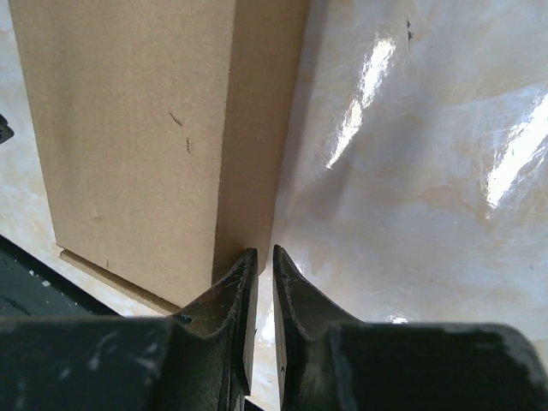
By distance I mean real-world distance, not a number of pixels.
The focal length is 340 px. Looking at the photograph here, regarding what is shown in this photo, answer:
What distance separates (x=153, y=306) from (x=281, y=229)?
2.69 inches

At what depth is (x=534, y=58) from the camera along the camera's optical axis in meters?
0.103

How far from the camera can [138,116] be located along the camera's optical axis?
10.9cm

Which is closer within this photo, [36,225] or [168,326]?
[168,326]

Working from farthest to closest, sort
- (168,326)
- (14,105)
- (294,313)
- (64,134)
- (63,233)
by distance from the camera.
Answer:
1. (14,105)
2. (63,233)
3. (64,134)
4. (294,313)
5. (168,326)

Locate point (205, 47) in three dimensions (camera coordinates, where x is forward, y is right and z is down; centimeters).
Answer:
(9.0, -1.9, -4.3)

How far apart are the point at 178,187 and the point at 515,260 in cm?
12.9

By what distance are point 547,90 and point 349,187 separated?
73 mm

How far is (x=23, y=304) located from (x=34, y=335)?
38.2cm

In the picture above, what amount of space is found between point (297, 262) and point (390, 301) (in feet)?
0.159

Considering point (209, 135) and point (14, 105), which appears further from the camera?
point (14, 105)

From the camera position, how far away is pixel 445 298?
0.146 meters

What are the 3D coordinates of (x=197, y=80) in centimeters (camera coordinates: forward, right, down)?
(9.5, -2.2, -3.6)

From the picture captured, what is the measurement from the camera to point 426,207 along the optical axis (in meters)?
0.134

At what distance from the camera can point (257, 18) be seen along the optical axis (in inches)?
3.70

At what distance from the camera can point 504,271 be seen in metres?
0.131

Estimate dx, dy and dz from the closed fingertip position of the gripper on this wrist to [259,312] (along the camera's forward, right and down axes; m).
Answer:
(0.050, -0.005, 0.042)

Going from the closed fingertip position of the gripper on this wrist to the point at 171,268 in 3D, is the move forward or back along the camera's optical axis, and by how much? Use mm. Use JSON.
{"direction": "back", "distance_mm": 18}

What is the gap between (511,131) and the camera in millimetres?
112

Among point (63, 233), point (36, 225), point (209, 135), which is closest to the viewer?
point (209, 135)

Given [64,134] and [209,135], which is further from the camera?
[64,134]

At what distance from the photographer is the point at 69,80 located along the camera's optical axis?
116 mm

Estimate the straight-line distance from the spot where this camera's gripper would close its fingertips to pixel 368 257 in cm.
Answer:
4.8

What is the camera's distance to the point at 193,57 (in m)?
0.092

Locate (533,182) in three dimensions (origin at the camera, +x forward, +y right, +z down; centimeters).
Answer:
(11.5, 9.0, -0.9)

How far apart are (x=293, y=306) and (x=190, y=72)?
0.070 meters

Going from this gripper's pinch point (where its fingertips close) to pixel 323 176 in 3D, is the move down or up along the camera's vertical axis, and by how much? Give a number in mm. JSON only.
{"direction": "up", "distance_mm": 34}
